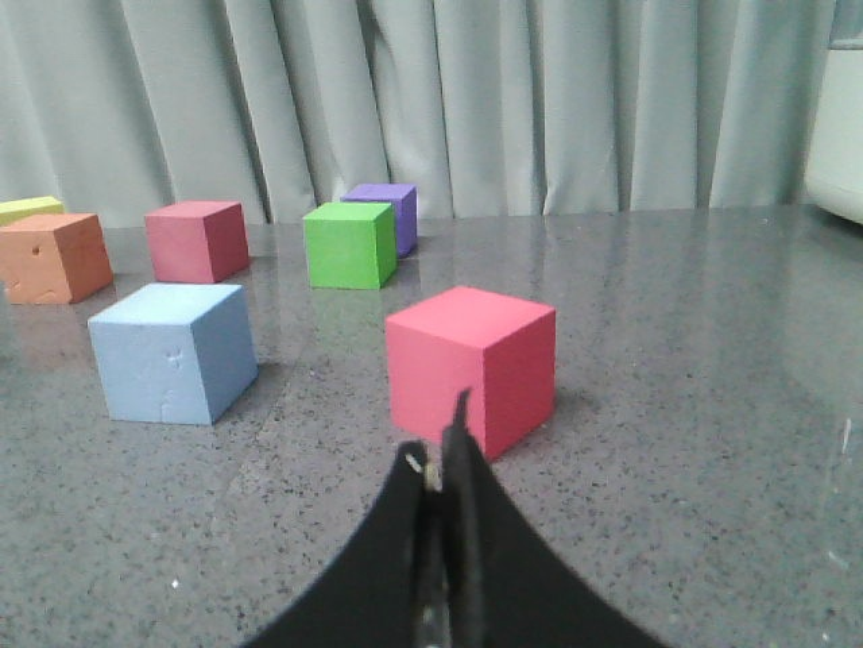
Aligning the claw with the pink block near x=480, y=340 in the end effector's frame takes 2.1 centimetres right and 4.5 centimetres down.
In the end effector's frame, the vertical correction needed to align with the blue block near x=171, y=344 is 6.7 centimetres down.
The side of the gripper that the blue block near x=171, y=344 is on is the left.
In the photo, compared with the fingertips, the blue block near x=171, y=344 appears higher.
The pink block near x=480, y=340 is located 17.8 centimetres from the end effector's fingertips.
